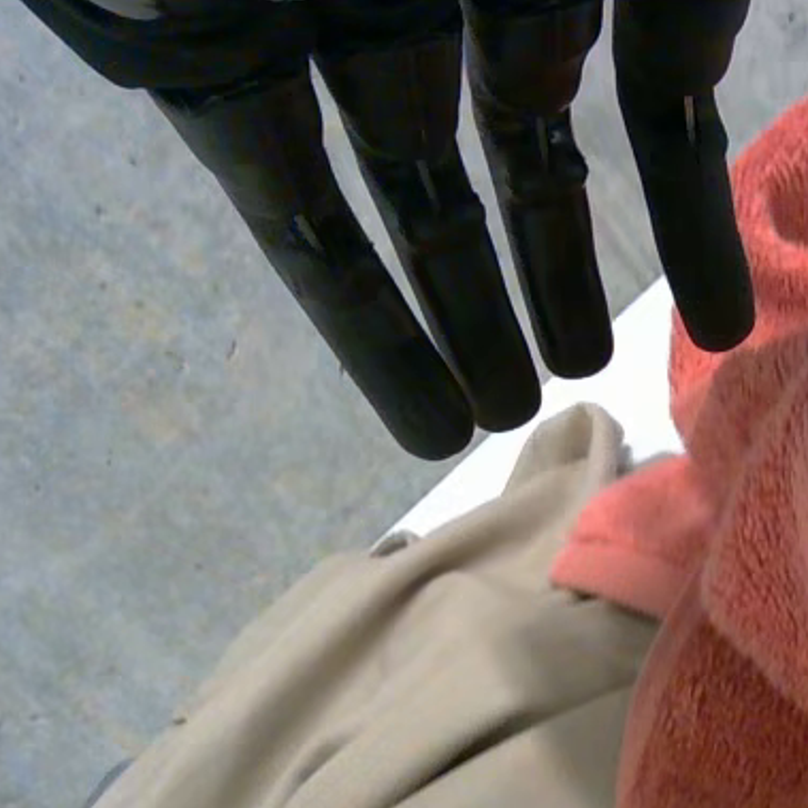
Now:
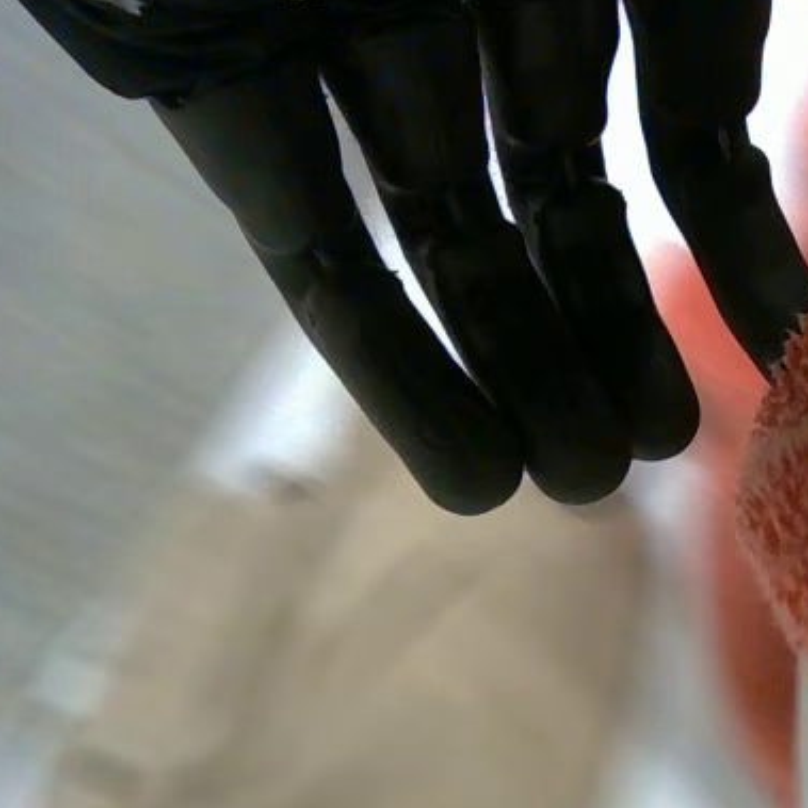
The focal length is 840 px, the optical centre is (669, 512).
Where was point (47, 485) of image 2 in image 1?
[220, 512]
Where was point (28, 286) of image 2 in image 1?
[258, 314]
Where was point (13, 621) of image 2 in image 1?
[149, 645]
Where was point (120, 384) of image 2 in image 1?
[316, 426]
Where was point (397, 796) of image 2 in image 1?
out of view
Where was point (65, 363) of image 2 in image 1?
[270, 394]
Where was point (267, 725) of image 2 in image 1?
out of view
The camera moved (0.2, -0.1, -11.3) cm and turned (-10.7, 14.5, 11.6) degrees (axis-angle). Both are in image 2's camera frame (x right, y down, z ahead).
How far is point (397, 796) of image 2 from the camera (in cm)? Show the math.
Match in image 1: out of view, so can't triangulate
Estimated depth ≈ 26.9 cm
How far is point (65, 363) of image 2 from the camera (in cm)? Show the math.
Match in image 1: (270, 394)
Lens distortion: too large to triangulate
Estimated depth ≈ 54.7 cm
